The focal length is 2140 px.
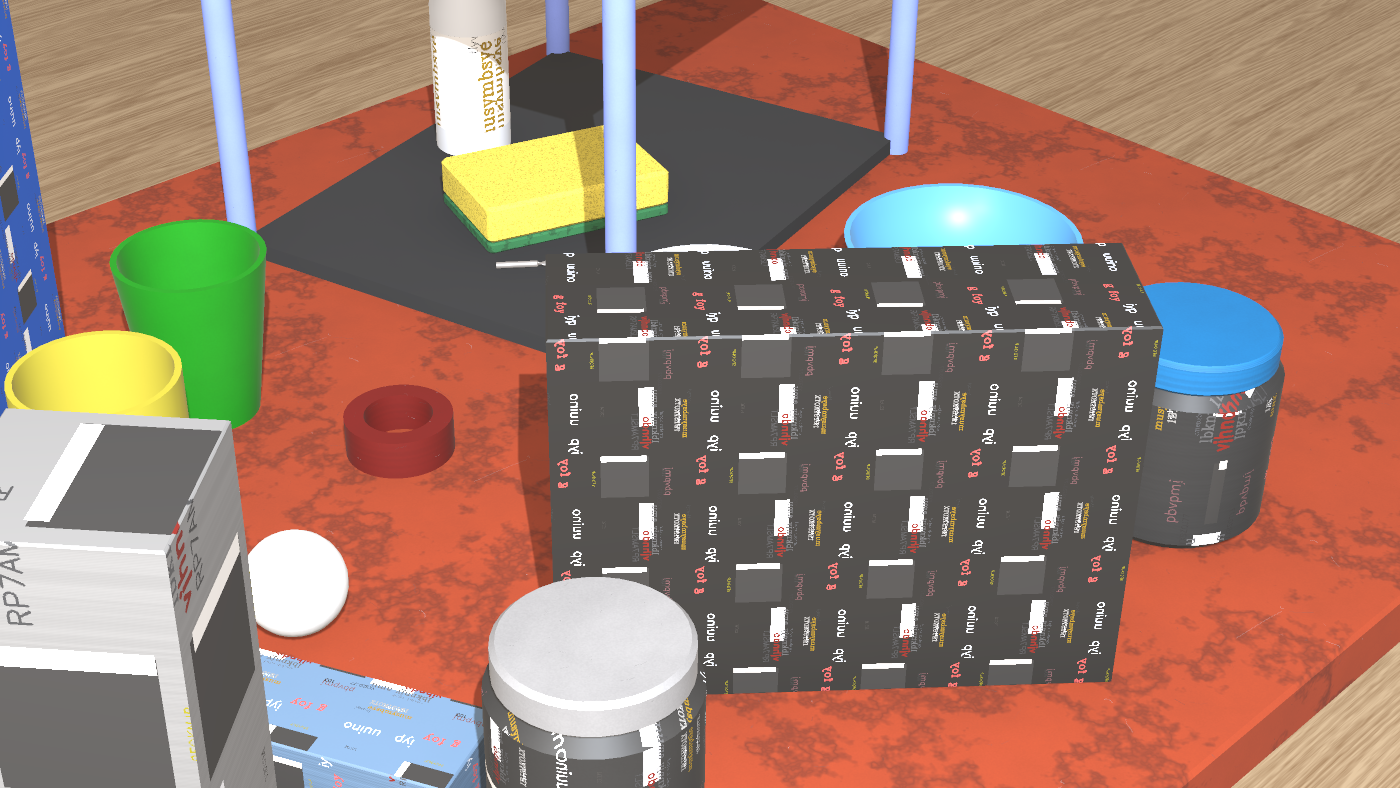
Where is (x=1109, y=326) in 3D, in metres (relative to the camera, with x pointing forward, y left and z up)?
(0.774, -0.148, 0.024)

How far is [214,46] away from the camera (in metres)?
1.086

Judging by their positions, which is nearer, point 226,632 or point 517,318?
point 226,632

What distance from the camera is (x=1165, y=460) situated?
2.991 feet

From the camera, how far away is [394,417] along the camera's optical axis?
1.010m

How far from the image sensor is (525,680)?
2.268ft

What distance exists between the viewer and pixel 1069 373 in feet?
2.567

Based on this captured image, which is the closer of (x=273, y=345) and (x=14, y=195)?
(x=14, y=195)

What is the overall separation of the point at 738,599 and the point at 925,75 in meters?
0.621

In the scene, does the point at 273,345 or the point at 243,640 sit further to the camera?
the point at 273,345

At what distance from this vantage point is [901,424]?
790 mm

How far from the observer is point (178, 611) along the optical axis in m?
0.612

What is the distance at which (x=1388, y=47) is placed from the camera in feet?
11.582

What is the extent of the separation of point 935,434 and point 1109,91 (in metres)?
2.681

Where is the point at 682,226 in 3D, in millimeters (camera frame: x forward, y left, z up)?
(1171, 10, 91)

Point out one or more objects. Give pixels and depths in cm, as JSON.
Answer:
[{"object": "jar", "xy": [594, 690], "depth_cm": 68.8}]

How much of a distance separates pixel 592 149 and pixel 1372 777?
47.76 inches
